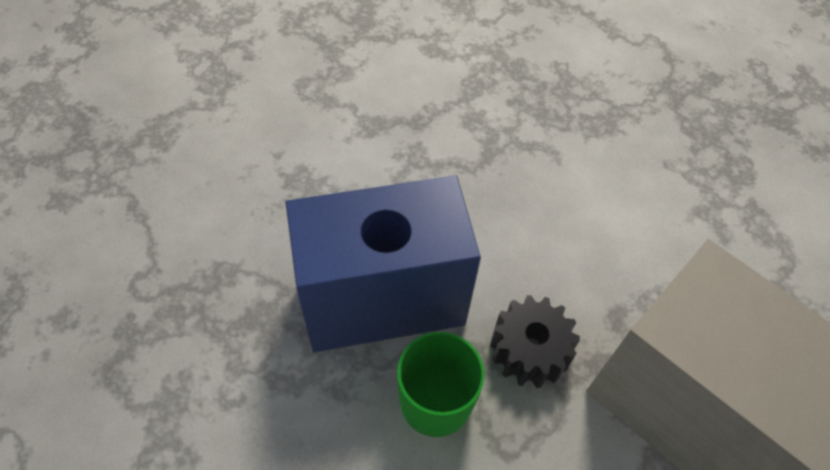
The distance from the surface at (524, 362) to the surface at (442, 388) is 1.4 inches.
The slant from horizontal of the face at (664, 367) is 90 deg.
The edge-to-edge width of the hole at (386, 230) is 0.8 inches.
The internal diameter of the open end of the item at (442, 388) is 1.2 inches.
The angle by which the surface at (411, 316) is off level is 90 deg.
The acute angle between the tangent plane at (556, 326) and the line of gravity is 90 deg.
